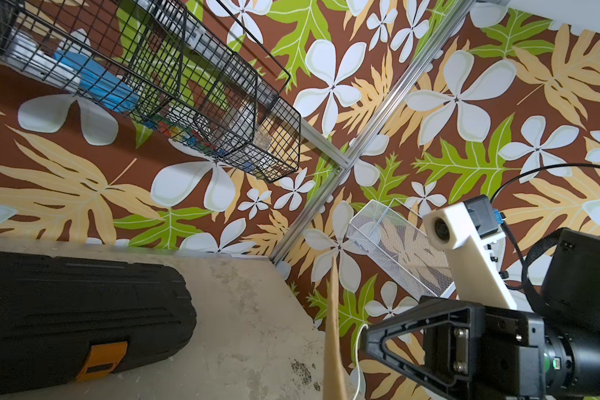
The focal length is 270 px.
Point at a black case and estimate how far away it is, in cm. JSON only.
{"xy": [29, 308], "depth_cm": 27.3}
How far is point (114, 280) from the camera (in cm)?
35.8
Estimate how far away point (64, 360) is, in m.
0.28
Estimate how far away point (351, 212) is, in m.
0.80
